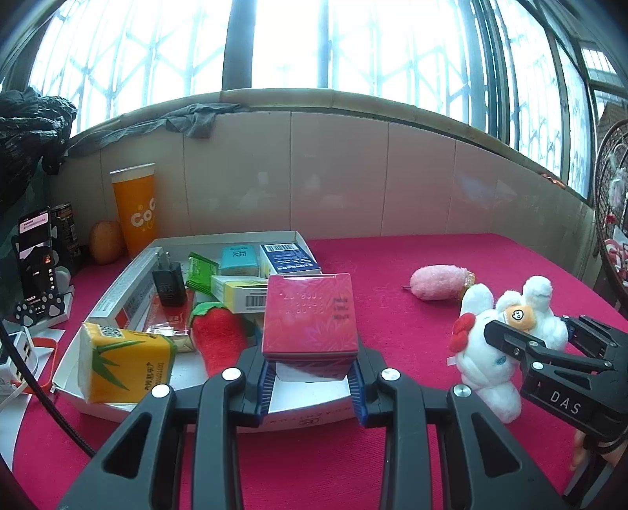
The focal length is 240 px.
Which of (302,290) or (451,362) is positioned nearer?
(302,290)

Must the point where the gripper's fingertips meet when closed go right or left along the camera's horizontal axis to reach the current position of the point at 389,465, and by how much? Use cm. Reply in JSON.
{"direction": "right", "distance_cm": 2.1}

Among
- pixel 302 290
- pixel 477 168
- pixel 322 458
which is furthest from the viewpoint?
pixel 477 168

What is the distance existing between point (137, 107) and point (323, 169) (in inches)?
22.65

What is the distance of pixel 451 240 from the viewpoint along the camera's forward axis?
0.511 m

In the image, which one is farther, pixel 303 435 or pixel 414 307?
pixel 414 307

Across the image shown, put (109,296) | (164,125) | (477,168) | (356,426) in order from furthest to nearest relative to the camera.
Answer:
1. (477,168)
2. (164,125)
3. (109,296)
4. (356,426)

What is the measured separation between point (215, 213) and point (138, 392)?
36.1 cm

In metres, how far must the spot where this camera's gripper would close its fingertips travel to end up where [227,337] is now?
0.081

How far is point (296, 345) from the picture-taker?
7.7 centimetres

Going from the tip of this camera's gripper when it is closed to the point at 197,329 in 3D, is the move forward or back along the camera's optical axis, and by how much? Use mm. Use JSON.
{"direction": "forward", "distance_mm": 46}

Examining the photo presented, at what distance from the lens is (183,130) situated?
331mm

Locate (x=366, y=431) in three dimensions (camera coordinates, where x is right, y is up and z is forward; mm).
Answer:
(40, -120, 142)

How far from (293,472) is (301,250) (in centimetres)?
23.6

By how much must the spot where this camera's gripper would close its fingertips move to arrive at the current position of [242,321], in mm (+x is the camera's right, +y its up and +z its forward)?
(-58, -13, 66)

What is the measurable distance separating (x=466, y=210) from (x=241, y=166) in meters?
0.554

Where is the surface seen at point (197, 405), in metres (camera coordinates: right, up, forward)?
(-0.038, -0.047, 0.065)

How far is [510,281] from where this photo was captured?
0.335 metres

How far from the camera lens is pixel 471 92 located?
590mm

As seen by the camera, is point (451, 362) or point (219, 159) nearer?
point (451, 362)

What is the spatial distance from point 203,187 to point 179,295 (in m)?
0.255

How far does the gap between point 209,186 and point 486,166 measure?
68.4cm

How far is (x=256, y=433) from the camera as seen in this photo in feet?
0.453

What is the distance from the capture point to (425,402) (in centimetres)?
6.6

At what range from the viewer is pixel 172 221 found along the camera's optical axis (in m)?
0.405

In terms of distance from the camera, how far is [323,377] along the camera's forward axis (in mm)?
98

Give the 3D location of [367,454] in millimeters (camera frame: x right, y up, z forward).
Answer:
(39, -129, 125)
